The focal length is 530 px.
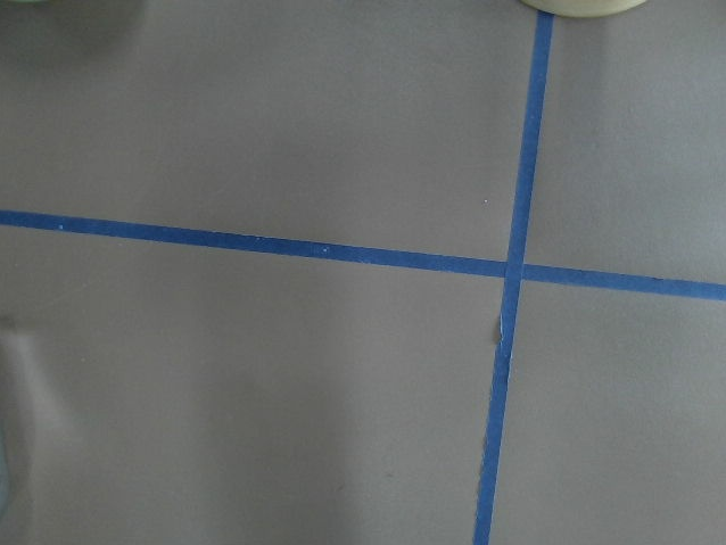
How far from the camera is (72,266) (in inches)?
13.29

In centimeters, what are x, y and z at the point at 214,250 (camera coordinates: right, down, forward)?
(-9.4, -1.4, 33.4)

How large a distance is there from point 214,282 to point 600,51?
10.94 inches

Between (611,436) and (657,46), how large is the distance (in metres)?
0.242

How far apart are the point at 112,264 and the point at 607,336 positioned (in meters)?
0.316

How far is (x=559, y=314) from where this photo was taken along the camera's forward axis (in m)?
0.328

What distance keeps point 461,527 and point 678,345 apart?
0.179m

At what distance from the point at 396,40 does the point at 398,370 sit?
0.205 metres

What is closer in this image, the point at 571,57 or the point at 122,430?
the point at 571,57

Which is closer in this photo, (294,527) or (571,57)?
(571,57)

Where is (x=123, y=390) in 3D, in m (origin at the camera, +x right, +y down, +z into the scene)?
(-0.155, 0.077, 0.341)

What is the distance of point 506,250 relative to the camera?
327mm

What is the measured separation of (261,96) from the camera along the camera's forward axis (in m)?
0.328

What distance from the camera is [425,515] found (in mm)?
338

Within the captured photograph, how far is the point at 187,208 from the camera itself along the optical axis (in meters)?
0.333

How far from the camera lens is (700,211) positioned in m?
0.322

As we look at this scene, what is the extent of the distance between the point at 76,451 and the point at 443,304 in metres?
0.257

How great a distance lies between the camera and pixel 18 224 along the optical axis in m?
0.337

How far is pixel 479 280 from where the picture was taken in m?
0.329

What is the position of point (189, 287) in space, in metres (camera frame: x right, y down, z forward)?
(-0.111, 0.009, 0.336)
